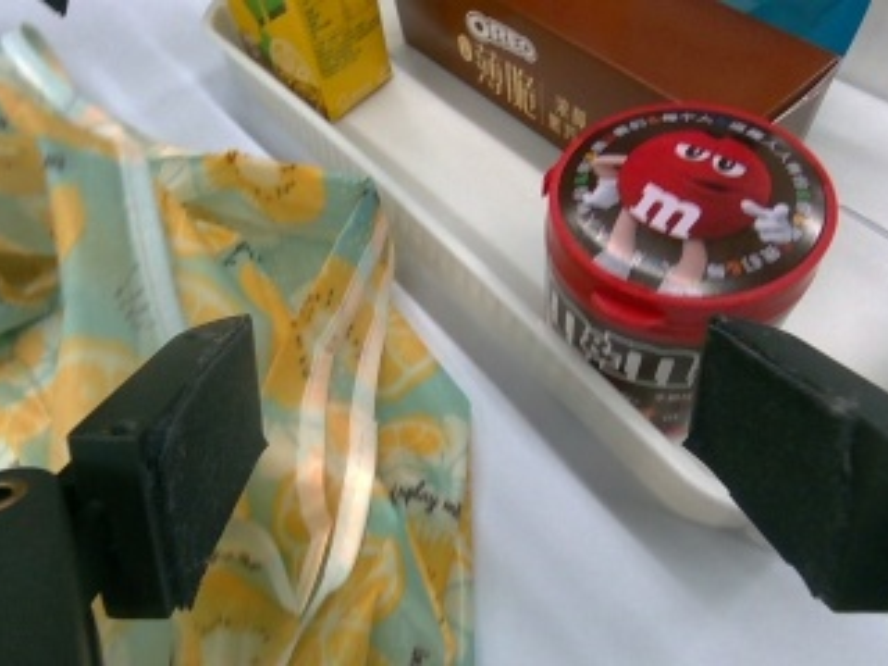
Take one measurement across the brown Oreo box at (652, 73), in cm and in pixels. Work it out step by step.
Actual size ~ 15.3 cm
Edge pixels: (453, 73), (833, 73)
Size in pixels = 833 - 453 = 380 px
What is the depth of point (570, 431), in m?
0.196
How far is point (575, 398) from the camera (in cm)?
17.9
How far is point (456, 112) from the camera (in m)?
0.276
